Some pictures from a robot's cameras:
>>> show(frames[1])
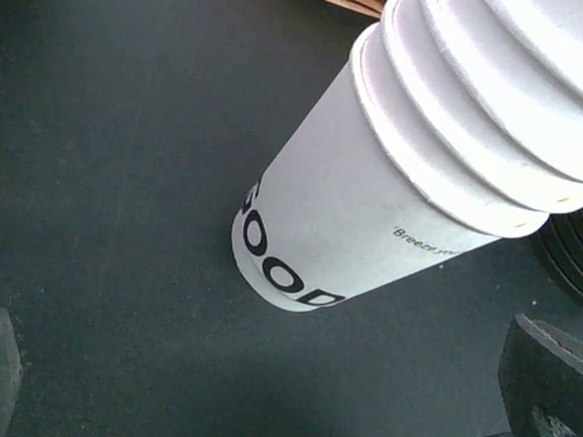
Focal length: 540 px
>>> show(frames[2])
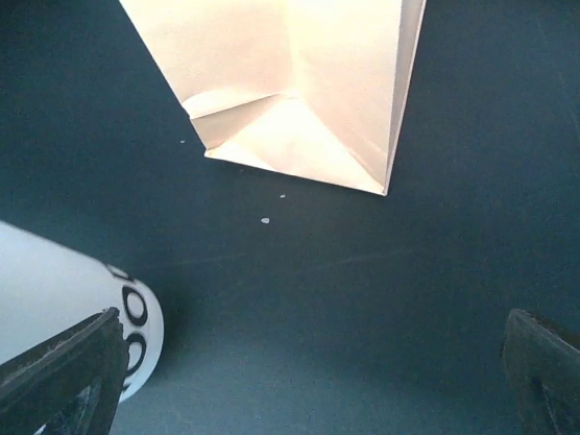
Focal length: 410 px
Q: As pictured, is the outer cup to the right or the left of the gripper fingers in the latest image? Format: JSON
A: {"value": "left"}
